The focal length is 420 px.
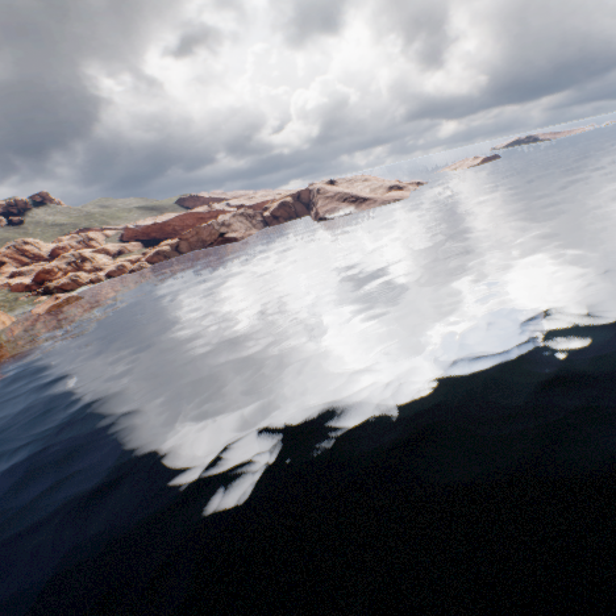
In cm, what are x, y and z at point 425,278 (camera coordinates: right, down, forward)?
(1459, -371, 5055)

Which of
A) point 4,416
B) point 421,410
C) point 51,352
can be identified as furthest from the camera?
point 51,352

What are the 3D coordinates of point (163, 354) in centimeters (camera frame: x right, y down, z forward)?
(-1617, 517, 5025)

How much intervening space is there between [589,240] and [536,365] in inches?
1185

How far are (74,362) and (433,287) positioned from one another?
45.5 meters

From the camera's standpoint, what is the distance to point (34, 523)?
27.6 meters

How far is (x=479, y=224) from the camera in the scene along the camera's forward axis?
70341mm

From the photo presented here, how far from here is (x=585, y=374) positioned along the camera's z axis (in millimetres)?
24759

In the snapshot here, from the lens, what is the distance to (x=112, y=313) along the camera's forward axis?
7864 centimetres

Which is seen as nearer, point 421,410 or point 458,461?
point 458,461

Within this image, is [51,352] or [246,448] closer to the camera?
[246,448]

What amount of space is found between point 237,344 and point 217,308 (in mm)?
17559

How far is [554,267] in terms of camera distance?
139 ft

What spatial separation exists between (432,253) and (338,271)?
1445 centimetres

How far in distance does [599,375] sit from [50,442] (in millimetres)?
40979

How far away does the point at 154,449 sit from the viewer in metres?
31.4

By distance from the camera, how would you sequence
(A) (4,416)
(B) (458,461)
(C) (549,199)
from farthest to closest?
(C) (549,199) > (A) (4,416) > (B) (458,461)

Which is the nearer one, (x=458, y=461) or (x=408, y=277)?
(x=458, y=461)

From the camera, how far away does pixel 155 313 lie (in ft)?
230

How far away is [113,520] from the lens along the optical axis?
25560mm

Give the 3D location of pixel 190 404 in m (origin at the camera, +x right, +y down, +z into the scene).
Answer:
(-9.52, 7.86, 36.34)

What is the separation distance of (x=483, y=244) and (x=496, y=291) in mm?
19968

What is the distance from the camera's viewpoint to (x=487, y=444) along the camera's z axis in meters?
22.0
